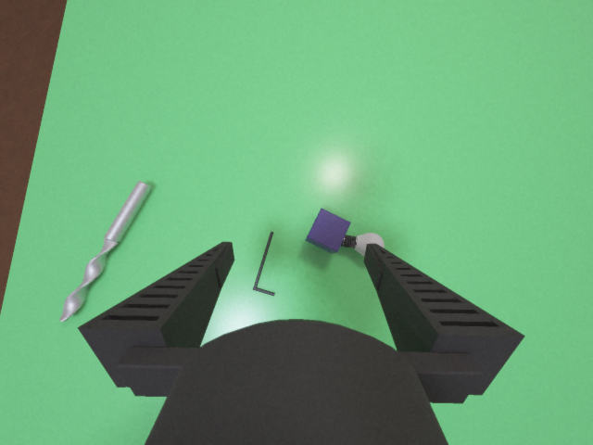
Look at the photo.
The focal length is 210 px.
Prompt: What is the distance between the cube seen at (328,231) and the hex key seen at (261,267), measured point to point? I need it in metres.
Response: 0.070

Prompt: How far from the camera would you say pixel (75,314) is? I need it in metres.
Response: 0.187

Prompt: How far off is the cube seen at (328,231) from whoever took this picture? I need it in metres.
Response: 0.177

